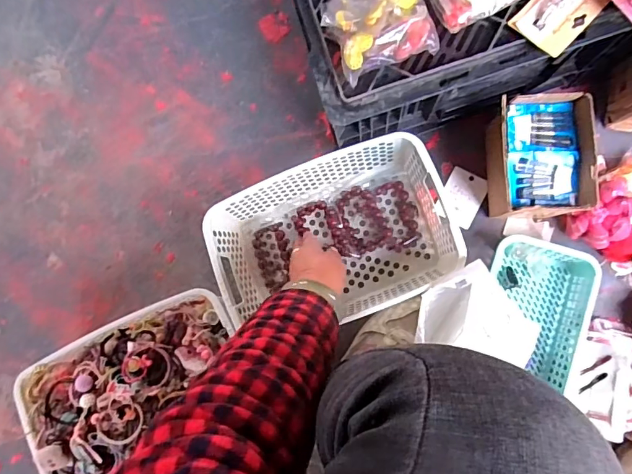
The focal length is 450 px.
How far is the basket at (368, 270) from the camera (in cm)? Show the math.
Opposite edges: (217, 284), (446, 196)
Actual size ≈ 32.5 cm
Size in pixels = √((446 − 217)² + (284 − 196)²) = 245 px
Depth = focal length × actual size ÷ size in pixels = 450 × 32.5 ÷ 245 = 59.7 cm
